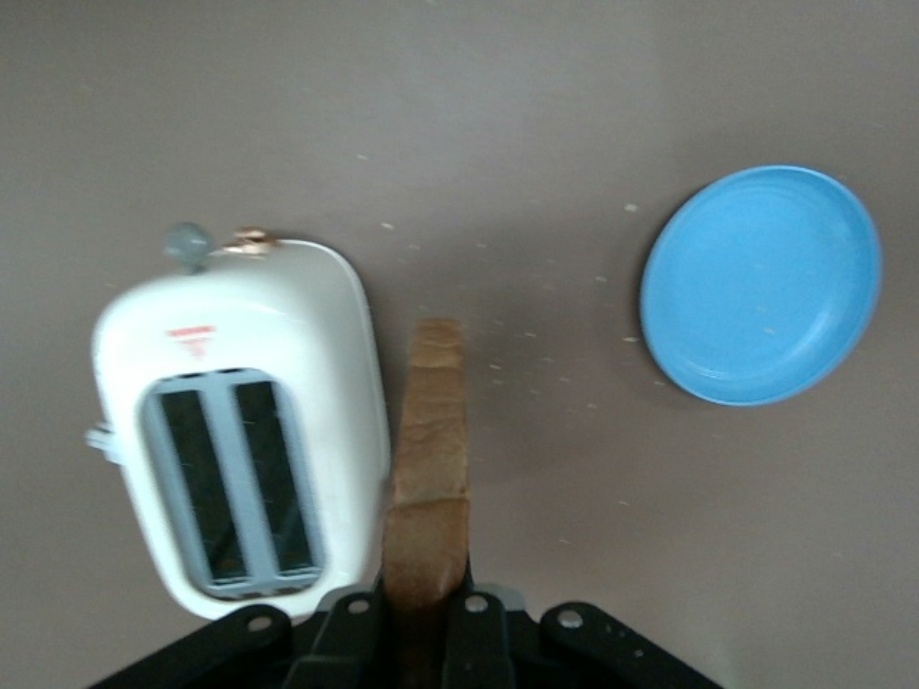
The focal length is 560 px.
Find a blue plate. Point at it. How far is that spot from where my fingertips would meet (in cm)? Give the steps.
Where the fingertips would meet: at (429, 561), depth ≈ 16.4 cm
Blue plate: at (761, 286), depth ≈ 47.0 cm
Forward = object depth − fingertip depth = 47.0 − 16.4 = 30.6 cm
Right of the fingertips ≈ 26.3 cm
Down from the fingertips ≈ -11.7 cm
Straight-line distance = √(forward² + right² + down²) = √(30.6² + 26.3² + (-11.7)²) = 42.0 cm
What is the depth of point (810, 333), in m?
0.482
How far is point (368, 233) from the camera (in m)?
0.442
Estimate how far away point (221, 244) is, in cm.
43.8
